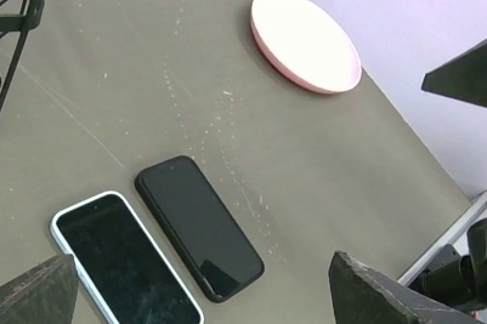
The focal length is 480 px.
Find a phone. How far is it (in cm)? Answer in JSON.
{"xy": [209, 240], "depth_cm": 46.5}
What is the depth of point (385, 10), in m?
0.803
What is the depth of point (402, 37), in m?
0.799
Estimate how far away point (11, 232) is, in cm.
39.0
